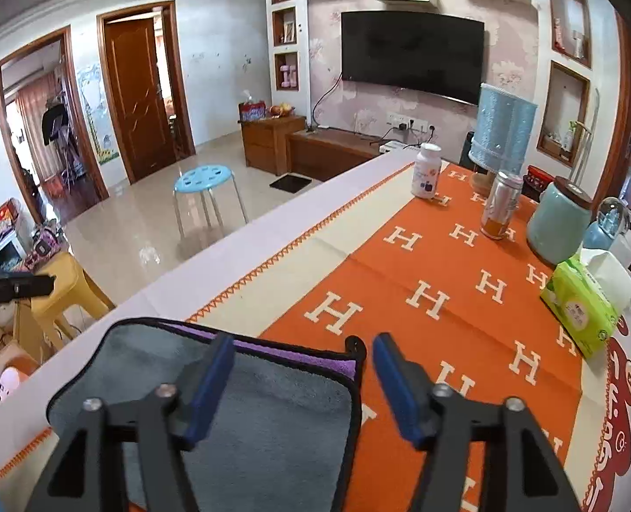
the spot at pixel 133,251 depth estimate: 1.57 m.
distance from camera to the spot at pixel 398,259: 0.36 m.
the spot at pixel 462,354 depth (from camera): 0.24 m.
the spot at pixel 226,197 distance from viewpoint: 2.03 m.
